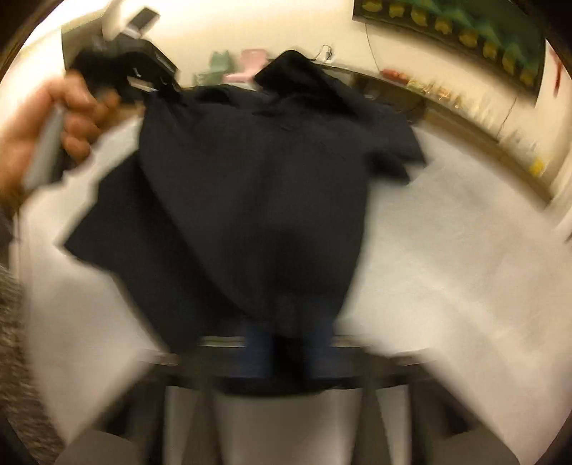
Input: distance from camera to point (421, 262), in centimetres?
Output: 16.7 centimetres
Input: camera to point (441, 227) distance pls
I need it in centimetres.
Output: 19.3 centimetres
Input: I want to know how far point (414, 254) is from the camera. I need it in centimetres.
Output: 17.2 centimetres
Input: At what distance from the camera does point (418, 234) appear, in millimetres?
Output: 186 millimetres
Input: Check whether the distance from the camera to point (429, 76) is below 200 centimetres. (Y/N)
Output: Y
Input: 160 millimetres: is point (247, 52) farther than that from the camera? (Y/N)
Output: Y
